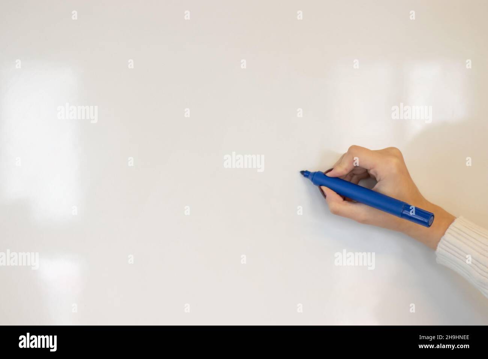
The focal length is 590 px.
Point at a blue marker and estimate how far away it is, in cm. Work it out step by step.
Position in the image: (371, 198)
Opposite edges: (300, 171), (433, 220)
Span in the image = √((433 − 300)² + (220 − 171)²) = 142 px
Actual span ≈ 13.2 cm
Depth = focal length × actual span / span in the image = 590 × 13.2 / 142 = 54.8 cm
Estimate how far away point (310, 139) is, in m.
0.59
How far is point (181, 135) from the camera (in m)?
0.59
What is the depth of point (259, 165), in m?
0.59
